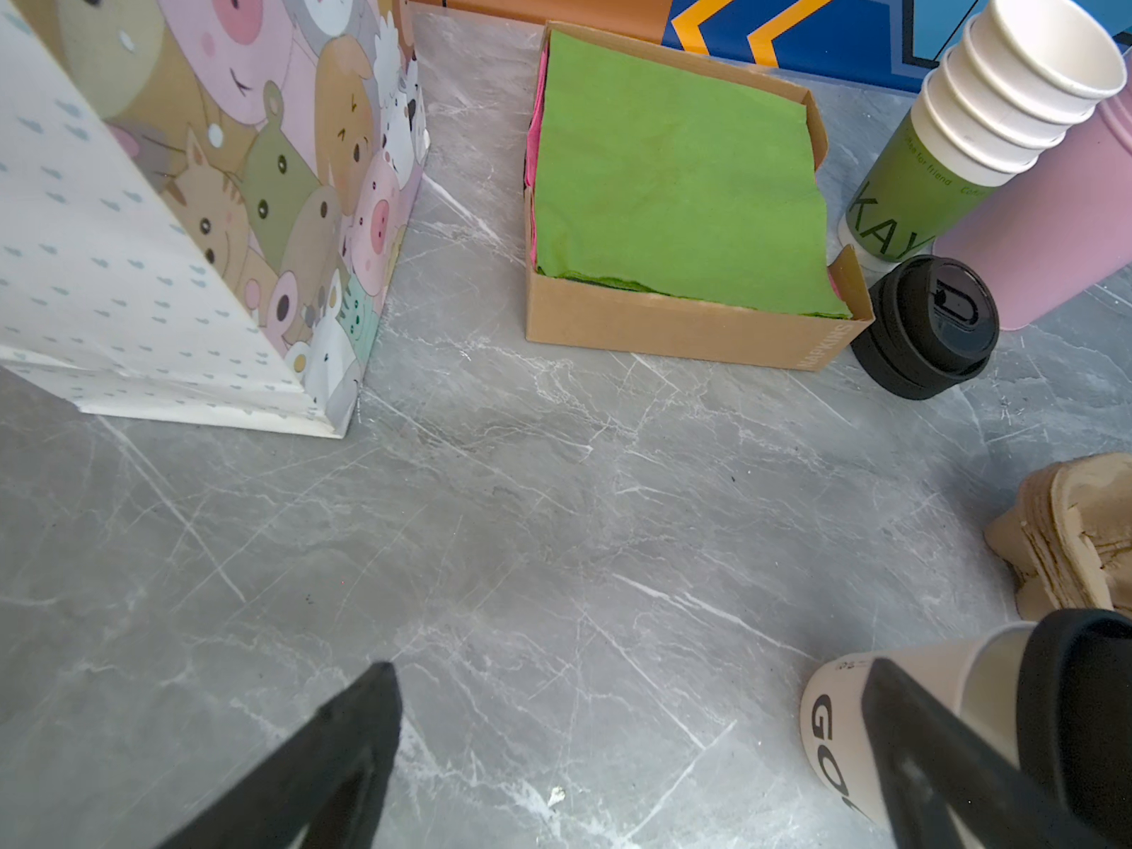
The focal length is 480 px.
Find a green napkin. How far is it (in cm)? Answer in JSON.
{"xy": [677, 199], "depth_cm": 30.0}
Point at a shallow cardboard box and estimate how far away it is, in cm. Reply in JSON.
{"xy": [578, 313], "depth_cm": 26.5}
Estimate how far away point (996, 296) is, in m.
0.389
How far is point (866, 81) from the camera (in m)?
0.549
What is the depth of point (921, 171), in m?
0.320
